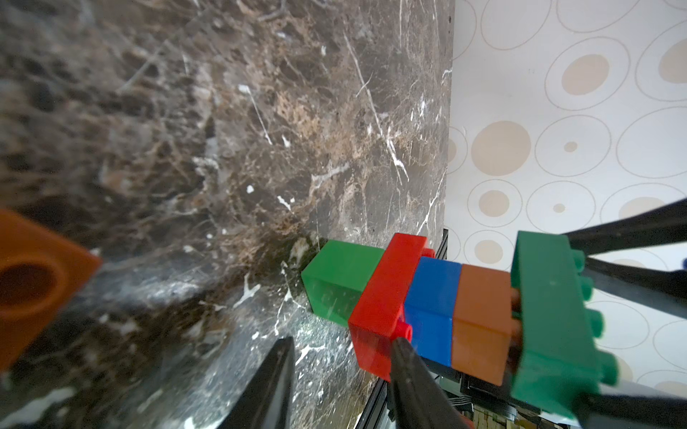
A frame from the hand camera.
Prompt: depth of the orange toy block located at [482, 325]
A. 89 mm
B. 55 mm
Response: A

